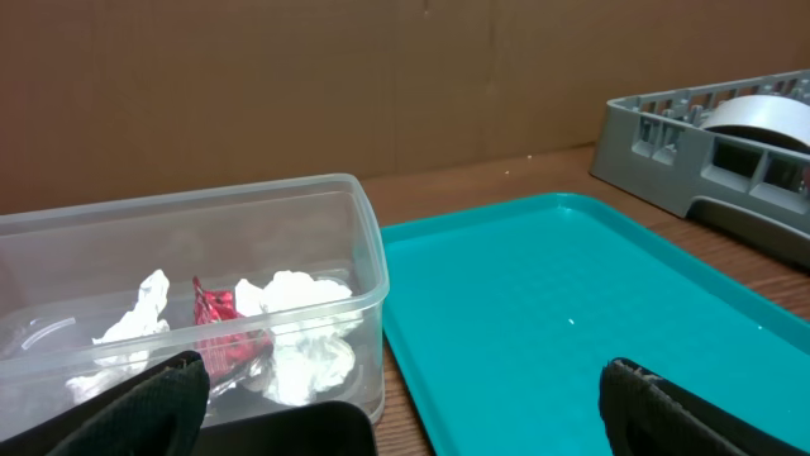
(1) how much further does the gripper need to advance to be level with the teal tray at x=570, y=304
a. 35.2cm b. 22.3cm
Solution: b.
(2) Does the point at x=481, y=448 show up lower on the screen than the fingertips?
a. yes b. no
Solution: a.
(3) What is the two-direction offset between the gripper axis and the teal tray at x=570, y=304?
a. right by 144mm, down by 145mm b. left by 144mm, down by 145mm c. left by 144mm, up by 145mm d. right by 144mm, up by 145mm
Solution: a.
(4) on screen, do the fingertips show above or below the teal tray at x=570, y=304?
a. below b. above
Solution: a.
